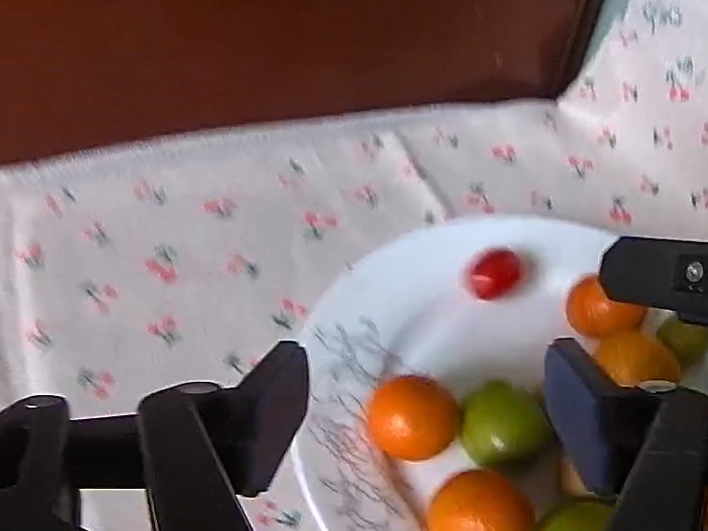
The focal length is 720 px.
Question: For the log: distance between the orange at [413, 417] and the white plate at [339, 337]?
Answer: 2.0 in

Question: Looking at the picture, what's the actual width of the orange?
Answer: 1.2 in

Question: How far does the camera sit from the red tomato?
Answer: 11.4 in

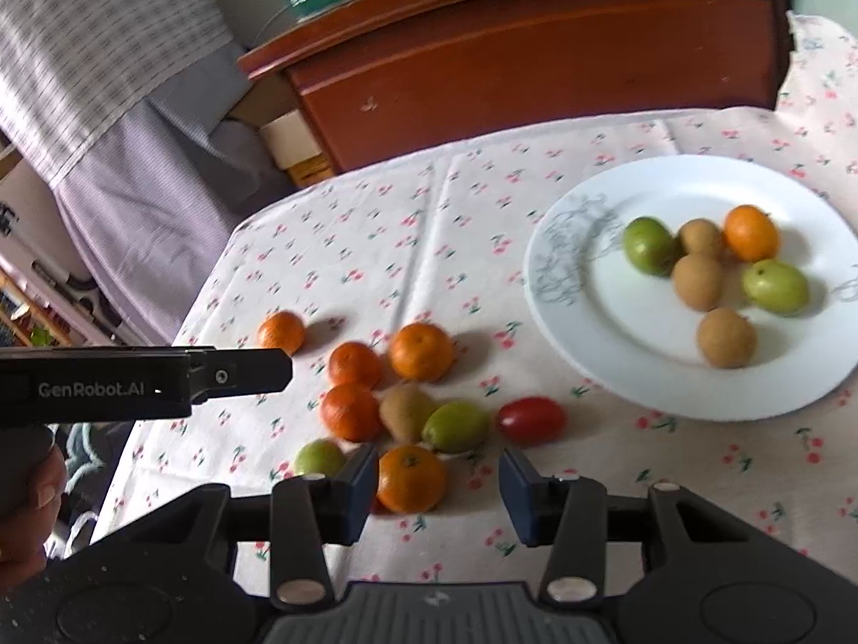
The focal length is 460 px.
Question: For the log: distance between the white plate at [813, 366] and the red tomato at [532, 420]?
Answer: 5.3 in

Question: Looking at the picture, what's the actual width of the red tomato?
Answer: 1.2 in

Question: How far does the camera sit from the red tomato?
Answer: 7.6 in

